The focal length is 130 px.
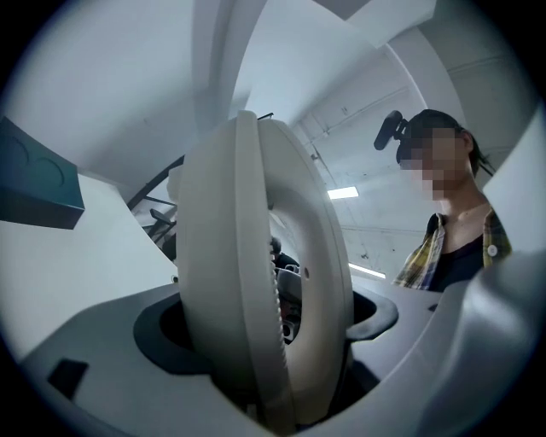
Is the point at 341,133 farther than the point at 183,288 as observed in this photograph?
Yes

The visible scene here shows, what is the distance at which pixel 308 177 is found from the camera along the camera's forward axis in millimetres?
79

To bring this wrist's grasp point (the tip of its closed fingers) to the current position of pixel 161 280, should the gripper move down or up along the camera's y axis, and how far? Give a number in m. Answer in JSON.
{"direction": "down", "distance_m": 0.156}

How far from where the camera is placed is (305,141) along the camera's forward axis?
1.855m

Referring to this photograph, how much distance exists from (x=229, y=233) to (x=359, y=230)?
2982 millimetres

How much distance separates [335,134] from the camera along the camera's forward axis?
1.510 m

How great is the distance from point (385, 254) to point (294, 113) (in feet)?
10.194

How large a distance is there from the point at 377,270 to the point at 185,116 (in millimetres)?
4331

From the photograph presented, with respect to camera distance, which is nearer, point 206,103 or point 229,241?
point 229,241

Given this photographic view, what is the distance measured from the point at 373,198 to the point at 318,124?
1400 millimetres

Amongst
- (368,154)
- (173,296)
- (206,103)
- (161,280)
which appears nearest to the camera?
(173,296)

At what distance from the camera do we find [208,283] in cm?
6.1

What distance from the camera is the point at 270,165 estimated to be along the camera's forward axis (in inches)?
3.11

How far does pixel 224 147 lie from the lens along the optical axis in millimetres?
76

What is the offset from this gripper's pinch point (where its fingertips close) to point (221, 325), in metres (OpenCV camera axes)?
(-0.036, 0.006, -0.055)

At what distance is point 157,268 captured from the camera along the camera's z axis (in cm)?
34.5

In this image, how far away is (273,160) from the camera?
0.080 m

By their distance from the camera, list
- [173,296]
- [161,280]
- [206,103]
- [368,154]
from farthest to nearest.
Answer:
[368,154], [206,103], [161,280], [173,296]

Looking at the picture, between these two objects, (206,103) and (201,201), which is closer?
(201,201)

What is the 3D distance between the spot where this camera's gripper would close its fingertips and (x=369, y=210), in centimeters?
246.9

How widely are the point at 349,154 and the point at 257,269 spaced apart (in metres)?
2.104

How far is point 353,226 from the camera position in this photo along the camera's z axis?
245.2cm

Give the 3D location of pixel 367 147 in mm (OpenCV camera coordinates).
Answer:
(1226, -906, 1331)

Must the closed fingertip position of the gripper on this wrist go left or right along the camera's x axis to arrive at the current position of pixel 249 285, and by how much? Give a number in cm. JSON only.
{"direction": "left", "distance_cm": 1.9}

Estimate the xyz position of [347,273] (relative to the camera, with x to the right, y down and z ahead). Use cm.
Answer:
(4.7, 3.5, 7.0)

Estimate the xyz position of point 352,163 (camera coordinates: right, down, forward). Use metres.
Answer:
(1.182, -0.791, 1.645)

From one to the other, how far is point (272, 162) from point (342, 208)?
269.3 cm
